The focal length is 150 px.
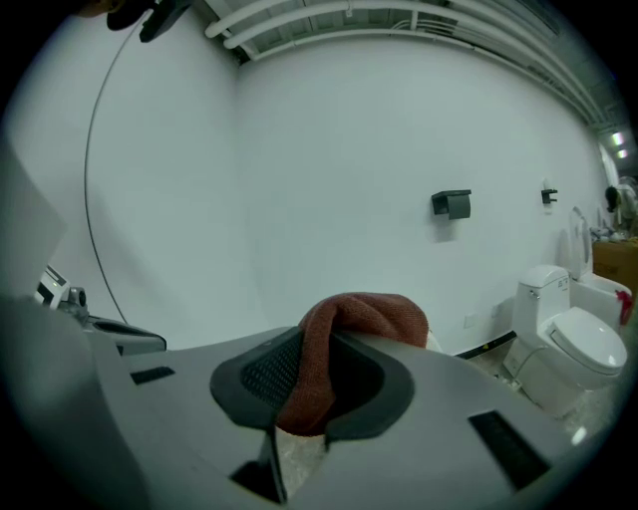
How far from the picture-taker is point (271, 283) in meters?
0.86

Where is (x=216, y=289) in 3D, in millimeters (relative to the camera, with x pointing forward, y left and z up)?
(589, 455, -168)

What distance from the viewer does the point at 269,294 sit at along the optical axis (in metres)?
0.87

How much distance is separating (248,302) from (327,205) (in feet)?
2.23

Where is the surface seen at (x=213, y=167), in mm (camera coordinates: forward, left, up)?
(617, 534, 429)

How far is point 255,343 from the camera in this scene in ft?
0.24

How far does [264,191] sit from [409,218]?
0.78 m

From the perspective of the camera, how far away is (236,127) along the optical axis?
754 millimetres

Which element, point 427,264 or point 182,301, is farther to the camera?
point 427,264

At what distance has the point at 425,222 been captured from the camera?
65.1 cm

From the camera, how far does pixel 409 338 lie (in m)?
0.10

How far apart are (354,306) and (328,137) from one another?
0.86 metres

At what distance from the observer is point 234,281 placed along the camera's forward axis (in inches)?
27.90

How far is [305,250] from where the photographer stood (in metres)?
0.79

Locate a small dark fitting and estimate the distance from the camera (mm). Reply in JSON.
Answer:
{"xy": [452, 202], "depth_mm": 530}

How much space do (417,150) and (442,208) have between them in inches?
12.67

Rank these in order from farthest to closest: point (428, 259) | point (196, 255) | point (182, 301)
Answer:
1. point (428, 259)
2. point (196, 255)
3. point (182, 301)

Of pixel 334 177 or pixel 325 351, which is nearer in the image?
pixel 325 351
